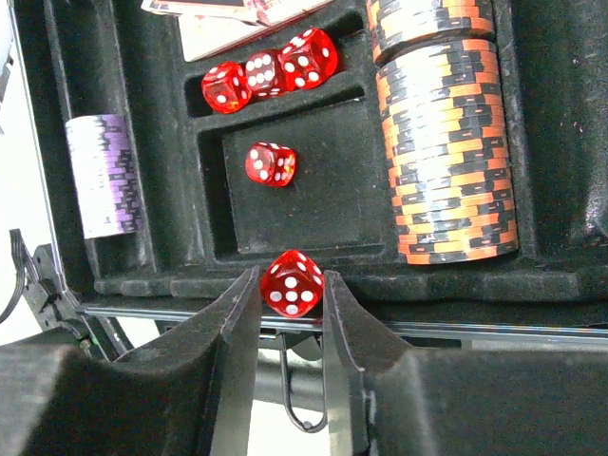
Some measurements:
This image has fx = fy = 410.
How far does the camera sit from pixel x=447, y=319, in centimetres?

12.9cm

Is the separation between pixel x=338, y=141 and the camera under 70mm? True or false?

false

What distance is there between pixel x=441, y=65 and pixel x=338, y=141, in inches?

2.7in

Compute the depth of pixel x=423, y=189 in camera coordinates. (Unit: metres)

0.130m

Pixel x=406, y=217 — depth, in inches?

5.4in

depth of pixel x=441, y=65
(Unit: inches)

4.8in

